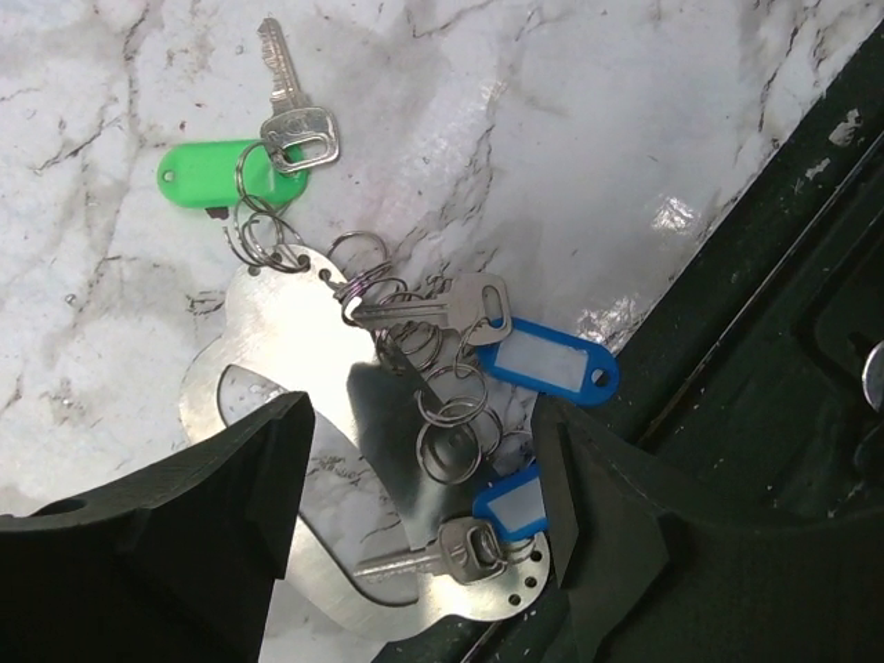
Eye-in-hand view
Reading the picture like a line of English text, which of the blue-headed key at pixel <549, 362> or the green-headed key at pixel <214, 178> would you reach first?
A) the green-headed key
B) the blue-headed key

A

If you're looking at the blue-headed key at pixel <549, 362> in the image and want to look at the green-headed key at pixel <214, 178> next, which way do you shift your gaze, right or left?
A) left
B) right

A

